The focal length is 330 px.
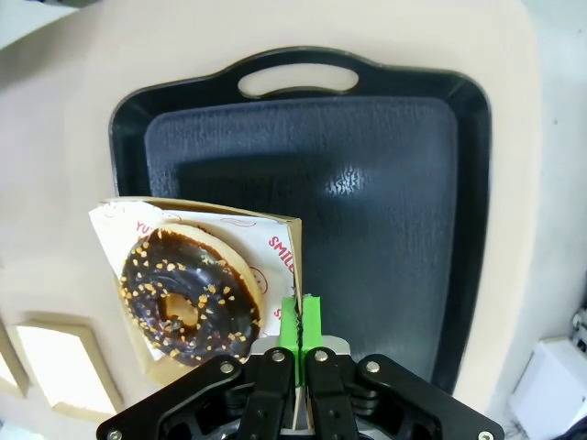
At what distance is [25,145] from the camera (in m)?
0.24

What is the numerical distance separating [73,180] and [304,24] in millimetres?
235

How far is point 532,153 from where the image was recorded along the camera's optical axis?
0.795 feet

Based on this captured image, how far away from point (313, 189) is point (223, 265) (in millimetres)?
129

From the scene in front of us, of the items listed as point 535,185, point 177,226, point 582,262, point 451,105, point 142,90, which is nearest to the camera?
point 177,226

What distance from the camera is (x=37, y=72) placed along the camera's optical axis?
21.8 cm

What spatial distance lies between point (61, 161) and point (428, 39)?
0.33 meters

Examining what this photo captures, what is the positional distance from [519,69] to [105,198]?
378 mm

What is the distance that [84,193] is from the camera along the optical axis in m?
0.25

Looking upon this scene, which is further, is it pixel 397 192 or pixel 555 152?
pixel 555 152

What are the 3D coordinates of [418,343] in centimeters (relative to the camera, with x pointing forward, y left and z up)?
(29.3, -11.6, -11.1)

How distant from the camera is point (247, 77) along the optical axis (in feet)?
0.73

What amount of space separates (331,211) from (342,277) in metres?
0.06

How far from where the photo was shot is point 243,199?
25.2 centimetres

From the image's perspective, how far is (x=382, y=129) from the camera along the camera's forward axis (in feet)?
0.78

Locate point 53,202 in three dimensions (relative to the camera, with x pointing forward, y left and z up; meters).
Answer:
(0.255, 0.231, 0.024)

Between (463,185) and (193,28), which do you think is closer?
(193,28)

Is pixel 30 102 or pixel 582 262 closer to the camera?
pixel 30 102

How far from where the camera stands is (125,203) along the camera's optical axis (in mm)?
143

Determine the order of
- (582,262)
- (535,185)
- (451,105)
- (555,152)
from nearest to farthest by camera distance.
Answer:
(451,105) → (535,185) → (555,152) → (582,262)

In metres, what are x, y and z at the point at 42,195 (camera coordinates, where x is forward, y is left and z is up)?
(0.253, 0.245, 0.031)

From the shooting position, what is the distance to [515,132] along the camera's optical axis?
0.779ft

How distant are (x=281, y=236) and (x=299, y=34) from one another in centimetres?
16.5
